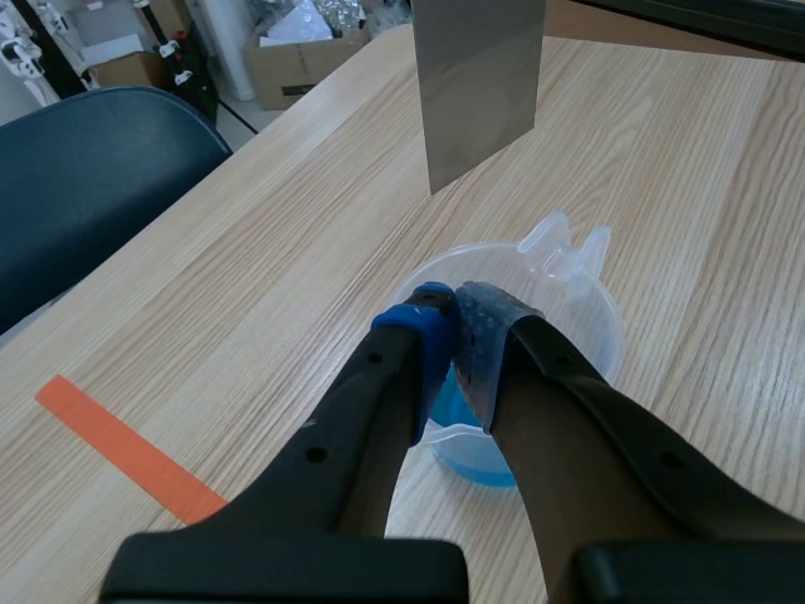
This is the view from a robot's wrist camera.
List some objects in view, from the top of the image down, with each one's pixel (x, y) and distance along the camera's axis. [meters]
- clear plastic bag: [305, 23]; 1.894 m
- cardboard box: [136, 68]; 1.769 m
- cardboard box: [279, 74]; 1.887 m
- dark blue chair: [82, 175]; 0.434 m
- clear plastic cup: [544, 271]; 0.221 m
- orange tape strip: [188, 498]; 0.259 m

